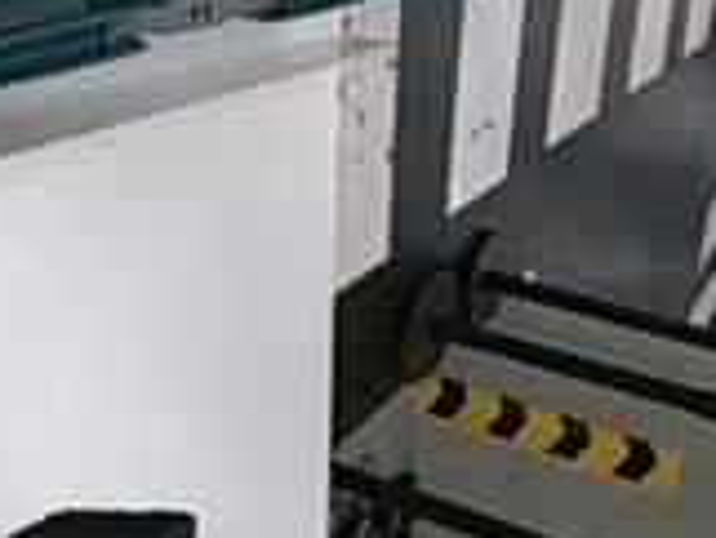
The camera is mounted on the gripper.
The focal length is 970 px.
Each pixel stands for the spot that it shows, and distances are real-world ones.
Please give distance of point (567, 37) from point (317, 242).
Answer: 2.71 meters
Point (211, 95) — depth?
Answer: Maybe 0.49 meters.
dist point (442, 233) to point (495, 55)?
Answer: Roughly 0.53 meters in a straight line.
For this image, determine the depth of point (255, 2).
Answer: I'd estimate 0.32 meters.
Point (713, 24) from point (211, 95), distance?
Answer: It comes to 5.36 meters.
